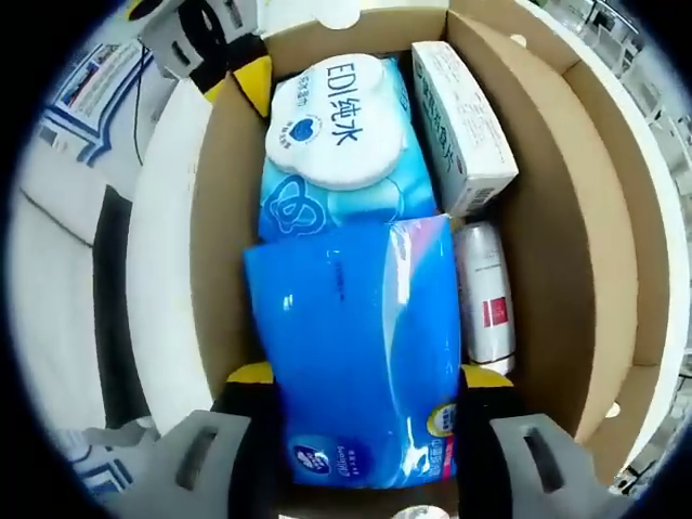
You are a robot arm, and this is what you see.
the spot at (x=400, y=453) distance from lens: 7 cm
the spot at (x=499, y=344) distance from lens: 10 cm
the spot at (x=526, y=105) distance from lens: 6 cm
